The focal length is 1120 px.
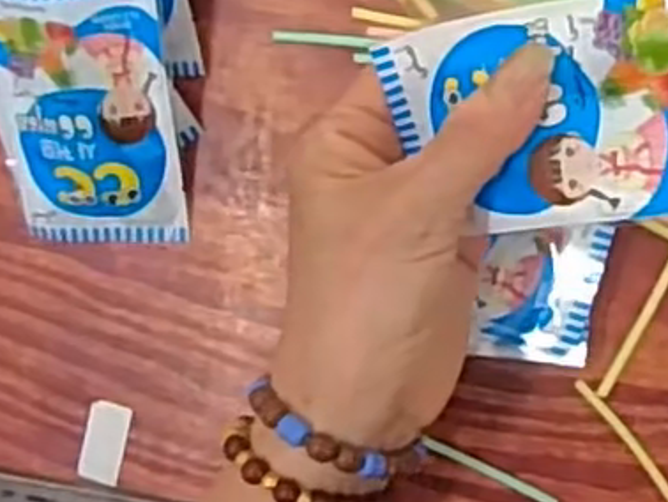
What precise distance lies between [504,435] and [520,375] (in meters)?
0.02

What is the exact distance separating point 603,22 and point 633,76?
0.02 m

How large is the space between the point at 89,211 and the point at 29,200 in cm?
2.6

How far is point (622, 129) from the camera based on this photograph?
1.036ft

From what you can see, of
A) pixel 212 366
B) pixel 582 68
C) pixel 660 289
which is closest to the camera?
pixel 582 68

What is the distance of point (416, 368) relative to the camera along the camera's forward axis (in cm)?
32.8

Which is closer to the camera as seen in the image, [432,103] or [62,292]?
[432,103]

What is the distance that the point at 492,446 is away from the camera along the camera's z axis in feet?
1.40

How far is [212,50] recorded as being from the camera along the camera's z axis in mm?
446

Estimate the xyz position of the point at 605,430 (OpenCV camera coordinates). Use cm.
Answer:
(10.2, 6.8, 41.6)

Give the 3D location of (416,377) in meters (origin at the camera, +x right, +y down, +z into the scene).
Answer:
(0.024, 0.037, 0.331)

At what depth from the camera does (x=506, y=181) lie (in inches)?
12.99

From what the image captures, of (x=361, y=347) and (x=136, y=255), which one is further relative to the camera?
(x=136, y=255)

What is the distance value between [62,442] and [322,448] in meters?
0.18

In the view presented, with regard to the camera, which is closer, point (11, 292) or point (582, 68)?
point (582, 68)

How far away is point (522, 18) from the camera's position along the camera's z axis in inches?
12.61

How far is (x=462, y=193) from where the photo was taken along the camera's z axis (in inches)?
12.62

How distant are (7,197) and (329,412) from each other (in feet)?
0.67

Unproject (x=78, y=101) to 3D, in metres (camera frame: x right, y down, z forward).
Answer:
(-0.094, -0.055, 0.428)

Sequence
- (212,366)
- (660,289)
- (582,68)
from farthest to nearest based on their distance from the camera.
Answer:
(212,366), (660,289), (582,68)

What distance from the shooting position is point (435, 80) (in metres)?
0.34

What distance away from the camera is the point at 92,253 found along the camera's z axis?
0.46m

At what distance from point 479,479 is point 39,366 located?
0.18m
